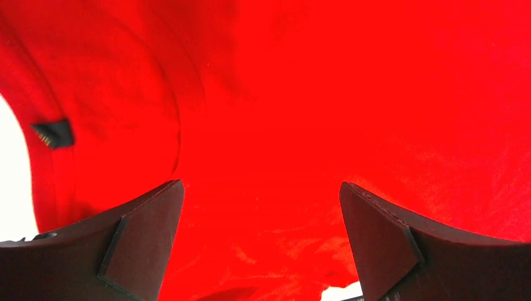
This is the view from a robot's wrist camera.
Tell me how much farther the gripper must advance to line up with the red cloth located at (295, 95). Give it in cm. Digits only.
6.6
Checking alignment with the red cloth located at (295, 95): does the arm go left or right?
right
